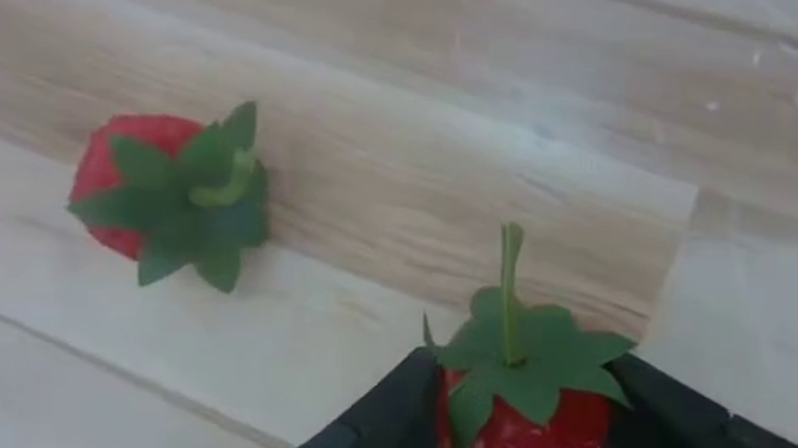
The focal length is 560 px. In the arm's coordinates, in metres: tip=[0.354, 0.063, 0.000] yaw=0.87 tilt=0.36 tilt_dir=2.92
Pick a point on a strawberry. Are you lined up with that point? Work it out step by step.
Strawberry: at (527, 387)
Spot straight below the gripper: (518, 365)
Error right in the image ≈ 0.003 m
Error up in the image ≈ 0.000 m
Image right, in the arm's axes = (cos(yaw), sin(yaw)) = (cos(0.87), sin(0.87)) = (0.645, 0.764)
Image up, in the arm's axes = (-sin(yaw), cos(yaw)) = (-0.764, 0.645)
Move = error right · image right + error up · image up = 0.003 · (0.645, 0.764) + 0.000 · (-0.764, 0.645) = (0.002, 0.002) m
Goal = tip + move = (0.354, 0.063) + (0.002, 0.002) = (0.356, 0.065) m
Length of the move = √(0.002² + 0.002²) = 0.003 m
Lined up (within 0.02 m)? 0.003 < 0.02, so yes
